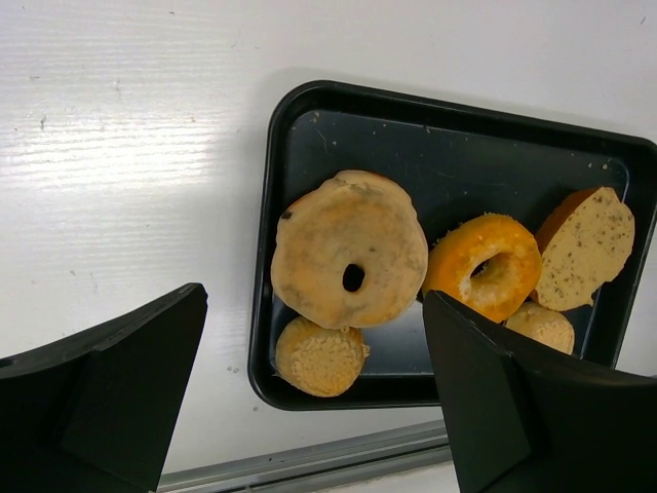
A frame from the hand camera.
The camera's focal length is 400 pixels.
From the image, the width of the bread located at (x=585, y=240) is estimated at 11 centimeters.
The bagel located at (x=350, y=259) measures 10 centimeters across.
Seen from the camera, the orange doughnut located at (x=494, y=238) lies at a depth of 30 centimeters.
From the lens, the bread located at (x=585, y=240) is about 34 centimeters away.
